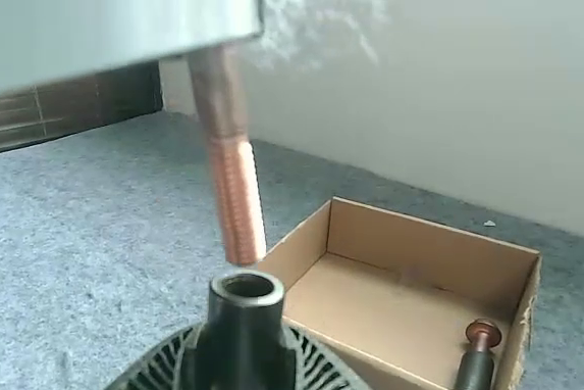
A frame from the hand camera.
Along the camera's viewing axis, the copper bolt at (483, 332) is 28.5 centimetres out.
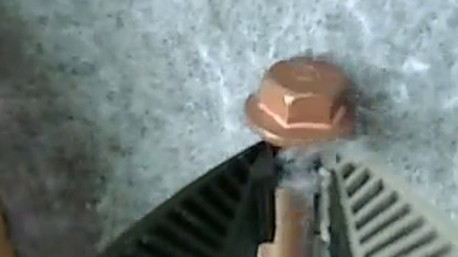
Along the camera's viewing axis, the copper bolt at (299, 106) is 11.1 centimetres out.
